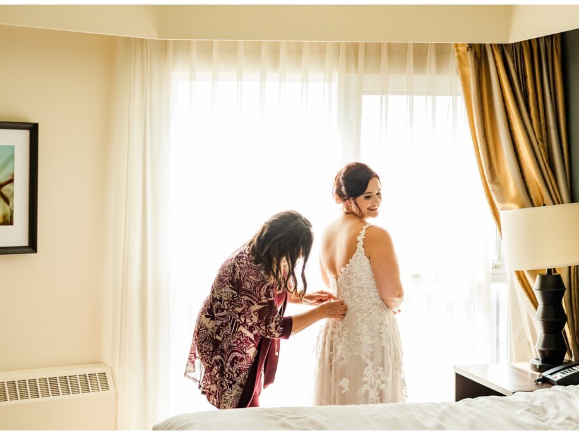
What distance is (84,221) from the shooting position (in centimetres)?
314

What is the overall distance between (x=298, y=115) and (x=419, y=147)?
28.0 inches

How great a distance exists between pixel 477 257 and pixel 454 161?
56cm

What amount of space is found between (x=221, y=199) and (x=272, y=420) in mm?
1596

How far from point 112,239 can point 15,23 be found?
1.18 metres

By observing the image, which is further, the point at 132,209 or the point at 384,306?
the point at 132,209

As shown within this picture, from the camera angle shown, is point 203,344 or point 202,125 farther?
point 202,125

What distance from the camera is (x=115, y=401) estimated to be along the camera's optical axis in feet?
9.61

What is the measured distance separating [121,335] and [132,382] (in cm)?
26

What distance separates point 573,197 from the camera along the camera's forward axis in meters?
3.02

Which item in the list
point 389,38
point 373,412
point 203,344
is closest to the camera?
point 373,412

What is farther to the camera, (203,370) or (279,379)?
(279,379)

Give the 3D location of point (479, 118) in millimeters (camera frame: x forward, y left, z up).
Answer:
(3074, -1040, 541)

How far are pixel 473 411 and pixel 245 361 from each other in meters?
0.96

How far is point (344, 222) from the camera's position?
260cm

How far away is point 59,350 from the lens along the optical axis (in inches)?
122

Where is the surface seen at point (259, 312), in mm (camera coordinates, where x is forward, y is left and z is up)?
(2331, 123, -393)

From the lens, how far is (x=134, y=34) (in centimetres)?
281

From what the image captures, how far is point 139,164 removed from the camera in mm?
3078

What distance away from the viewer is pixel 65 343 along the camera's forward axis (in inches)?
123

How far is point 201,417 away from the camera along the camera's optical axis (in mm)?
1769

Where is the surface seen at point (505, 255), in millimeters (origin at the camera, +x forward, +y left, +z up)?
(2728, -1050, -186)

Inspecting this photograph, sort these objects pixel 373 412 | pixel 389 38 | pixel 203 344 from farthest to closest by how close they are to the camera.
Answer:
1. pixel 389 38
2. pixel 203 344
3. pixel 373 412
